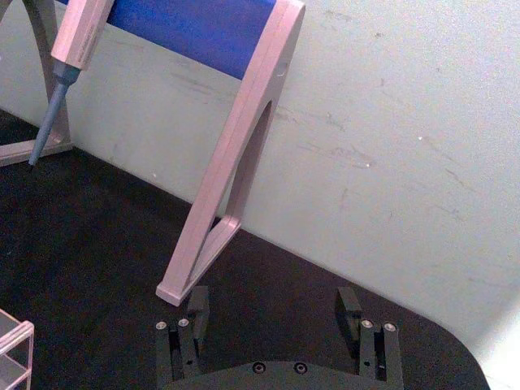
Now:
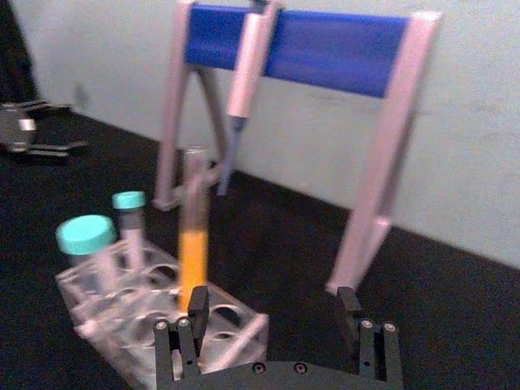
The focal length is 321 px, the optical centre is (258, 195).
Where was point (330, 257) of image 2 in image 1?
[167, 257]
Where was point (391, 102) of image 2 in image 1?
[249, 84]
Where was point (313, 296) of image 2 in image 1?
[135, 302]
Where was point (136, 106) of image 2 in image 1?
out of view
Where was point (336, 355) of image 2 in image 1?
[149, 374]
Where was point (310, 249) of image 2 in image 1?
[145, 246]
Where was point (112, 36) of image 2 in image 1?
out of view
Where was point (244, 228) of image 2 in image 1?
[64, 214]
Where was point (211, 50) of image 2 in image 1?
out of view
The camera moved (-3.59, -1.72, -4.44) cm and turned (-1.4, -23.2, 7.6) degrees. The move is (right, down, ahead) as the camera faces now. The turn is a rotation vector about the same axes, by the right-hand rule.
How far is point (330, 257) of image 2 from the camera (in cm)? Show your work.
In image 1: (167, 257)
Lens distortion: small
With the camera's turn undone = (167, 257) rotated by (1.4, 23.2, -7.6) degrees = (307, 250)
Parallax in x = 307 - 330 = -23 px
Pixels from centre = 307 - 258 = 49 px
Depth = (focal length * move right - pixels from centre * move ahead) / parallax = (321 * (-3.59) - 49 * (-4.44)) / (-23) = (-1152.39 - (-217.56)) / (-23) = -934.83 / (-23) = 40.6 cm
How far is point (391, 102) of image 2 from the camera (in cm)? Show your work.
In image 1: (249, 84)
Lens distortion: small
With the camera's turn undone = (249, 84) rotated by (1.4, 23.2, -7.6) degrees = (368, 61)
Parallax in y = 61 - 102 = -41 px
Pixels from centre = 61 - 195 = -134 px
Depth = (focal length * move down - pixels from centre * move ahead) / parallax = (321 * (-1.72) - (-134) * (-4.44)) / (-41) = (-552.12 - 594.96) / (-41) = -1147.08 / (-41) = 28.0 cm
